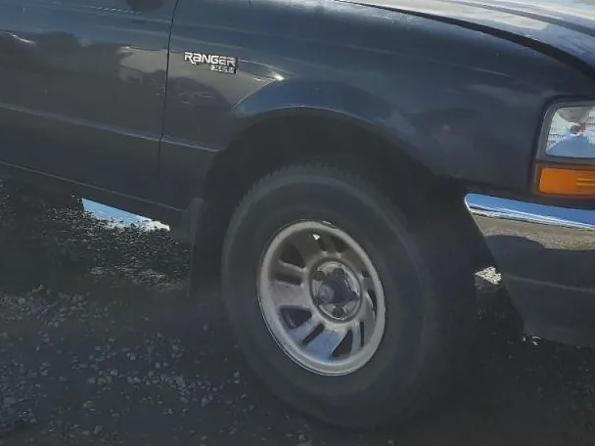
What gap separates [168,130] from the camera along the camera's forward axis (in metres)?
3.29

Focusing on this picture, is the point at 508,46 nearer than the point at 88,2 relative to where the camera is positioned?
Yes

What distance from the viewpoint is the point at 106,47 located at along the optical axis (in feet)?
11.2

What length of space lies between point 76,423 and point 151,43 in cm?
137

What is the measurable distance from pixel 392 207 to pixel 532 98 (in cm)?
53

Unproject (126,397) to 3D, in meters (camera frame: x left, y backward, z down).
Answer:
(0.61, -3.24, 0.62)

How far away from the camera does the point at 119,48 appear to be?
11.0ft

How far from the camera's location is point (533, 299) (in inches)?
106

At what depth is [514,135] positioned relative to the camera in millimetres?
2591

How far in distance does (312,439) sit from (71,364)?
3.33 ft

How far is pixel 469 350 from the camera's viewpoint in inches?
115

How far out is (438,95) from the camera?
268cm

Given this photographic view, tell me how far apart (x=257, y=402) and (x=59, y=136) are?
134cm

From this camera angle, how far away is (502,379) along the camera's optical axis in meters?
3.54

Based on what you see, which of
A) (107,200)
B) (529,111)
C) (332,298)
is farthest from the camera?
(107,200)

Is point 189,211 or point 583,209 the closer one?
point 583,209

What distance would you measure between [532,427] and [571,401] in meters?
0.28

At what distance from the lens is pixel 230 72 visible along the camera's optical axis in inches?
121

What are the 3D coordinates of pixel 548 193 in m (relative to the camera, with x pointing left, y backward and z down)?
(-0.70, -2.60, -0.09)

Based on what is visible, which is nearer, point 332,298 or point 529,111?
point 529,111

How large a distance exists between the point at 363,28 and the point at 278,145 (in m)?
0.54

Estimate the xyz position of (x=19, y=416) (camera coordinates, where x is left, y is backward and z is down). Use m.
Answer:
(0.95, -3.08, 0.65)

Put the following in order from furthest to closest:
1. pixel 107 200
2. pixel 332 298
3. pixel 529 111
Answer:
pixel 107 200 → pixel 332 298 → pixel 529 111
